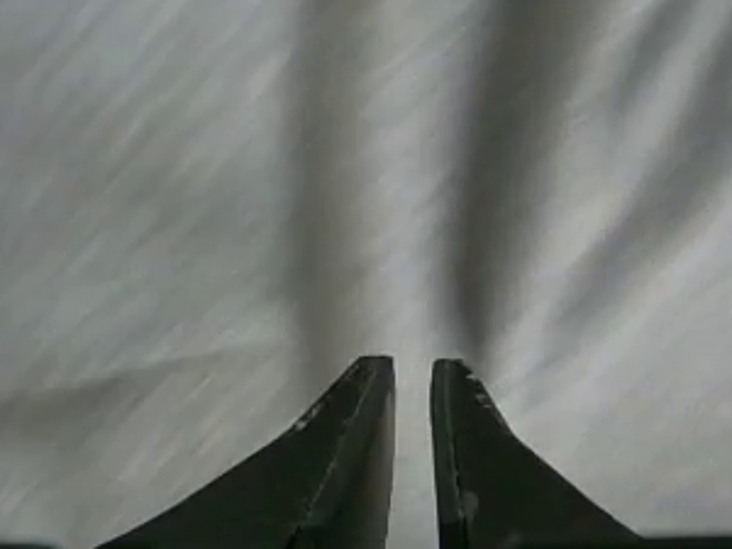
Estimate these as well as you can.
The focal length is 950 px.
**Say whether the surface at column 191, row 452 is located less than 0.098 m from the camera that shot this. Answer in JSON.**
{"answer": false}

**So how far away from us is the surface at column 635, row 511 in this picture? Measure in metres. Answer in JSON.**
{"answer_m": 0.238}

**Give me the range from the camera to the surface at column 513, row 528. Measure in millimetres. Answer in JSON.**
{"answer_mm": 80}

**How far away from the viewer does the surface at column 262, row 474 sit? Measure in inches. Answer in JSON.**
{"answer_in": 3.8}

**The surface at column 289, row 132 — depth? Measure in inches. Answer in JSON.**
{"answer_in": 6.1}

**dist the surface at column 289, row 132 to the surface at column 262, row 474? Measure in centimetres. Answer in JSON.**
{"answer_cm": 7.3}

